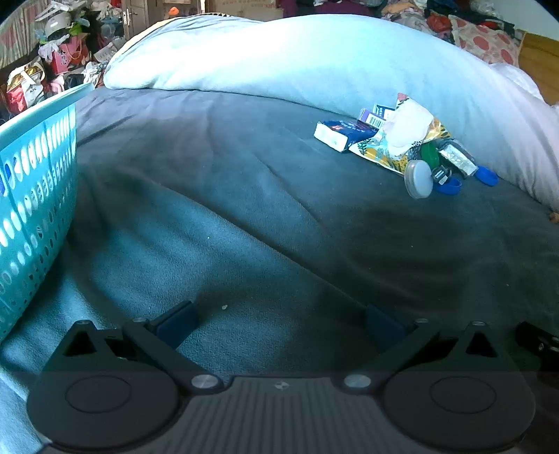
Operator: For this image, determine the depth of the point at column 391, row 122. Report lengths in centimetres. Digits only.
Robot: 22.7
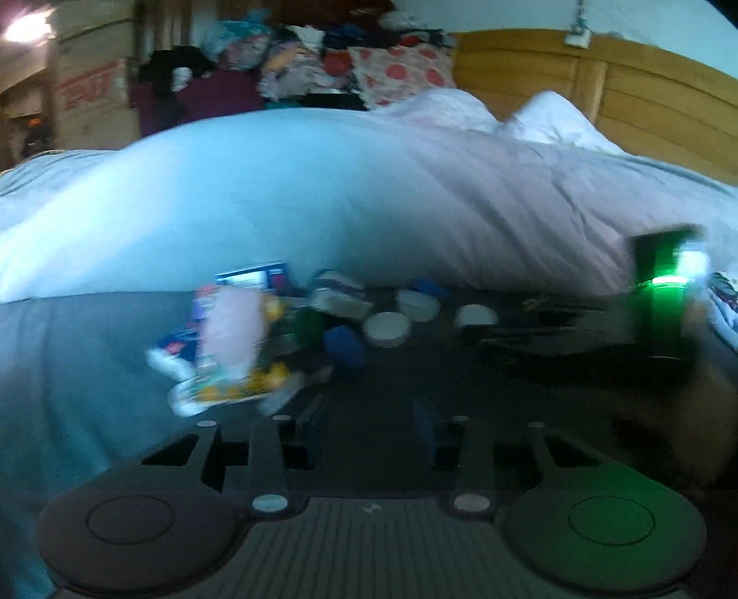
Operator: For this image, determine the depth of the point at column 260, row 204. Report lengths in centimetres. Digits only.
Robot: 31.5
